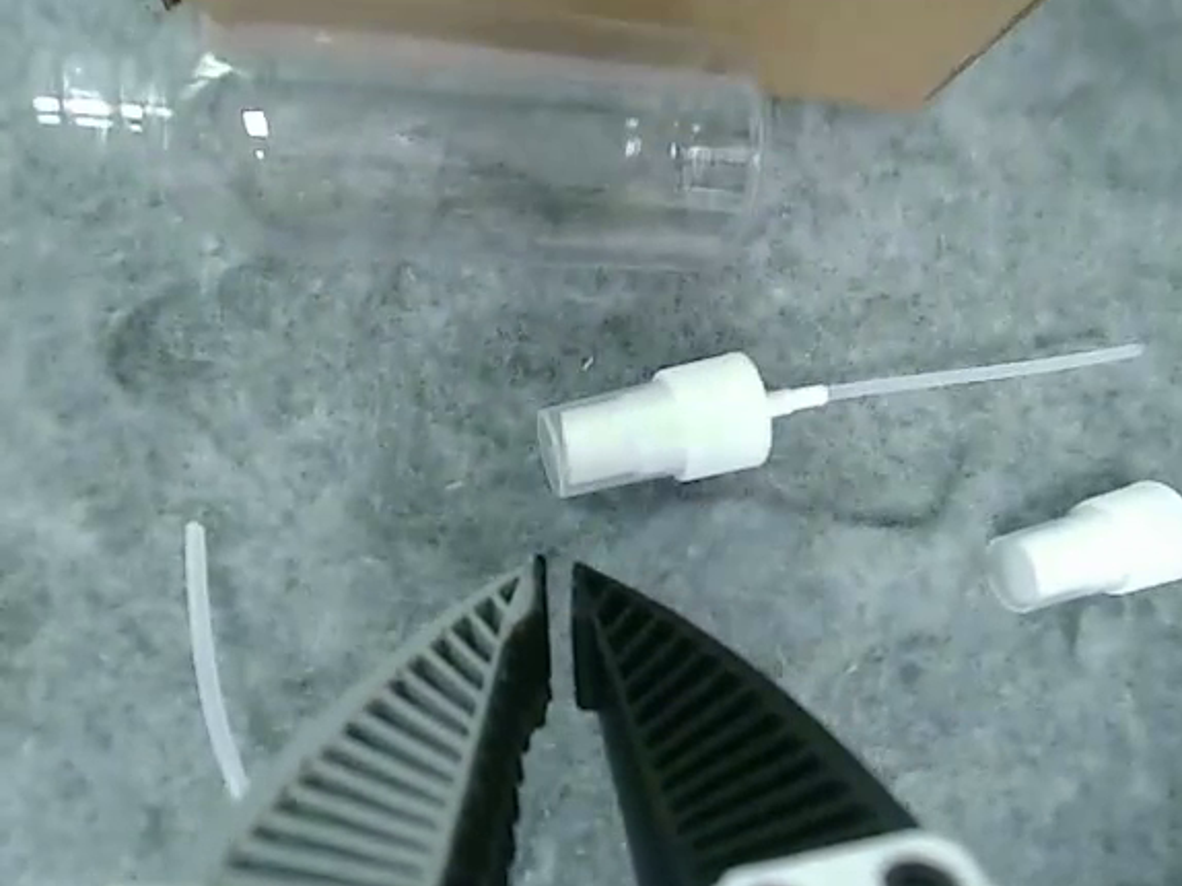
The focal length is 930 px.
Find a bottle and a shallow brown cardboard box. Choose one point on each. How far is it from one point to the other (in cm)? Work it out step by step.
Bottle: pixel (332, 145), depth ≈ 16.5 cm
Shallow brown cardboard box: pixel (872, 46), depth ≈ 18.3 cm
Offset across the image ≈ 10.3 cm
Depth offset = 18.3 − 16.5 = 1.8 cm
Distance = √(offset across the image² + depth offset²) = √(10.3² + 1.8²) = 10.5 cm
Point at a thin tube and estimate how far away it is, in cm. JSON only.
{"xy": [194, 536], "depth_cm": 15.5}
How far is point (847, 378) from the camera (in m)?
0.18
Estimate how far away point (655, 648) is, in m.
0.12
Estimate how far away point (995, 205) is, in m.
0.20
